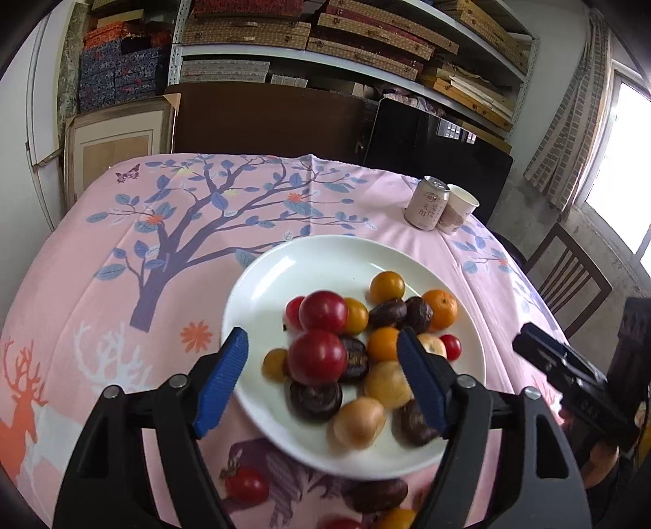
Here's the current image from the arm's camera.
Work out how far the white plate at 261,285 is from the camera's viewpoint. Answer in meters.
Approx. 0.233 m.
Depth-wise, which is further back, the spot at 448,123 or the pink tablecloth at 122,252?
The spot at 448,123.
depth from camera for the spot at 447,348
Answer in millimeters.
Approx. 216 mm.
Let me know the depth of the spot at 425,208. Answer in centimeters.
Approx. 41.4 cm.
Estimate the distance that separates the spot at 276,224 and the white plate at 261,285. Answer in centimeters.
Approx. 14.2 cm.
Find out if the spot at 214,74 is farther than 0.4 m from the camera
Yep.
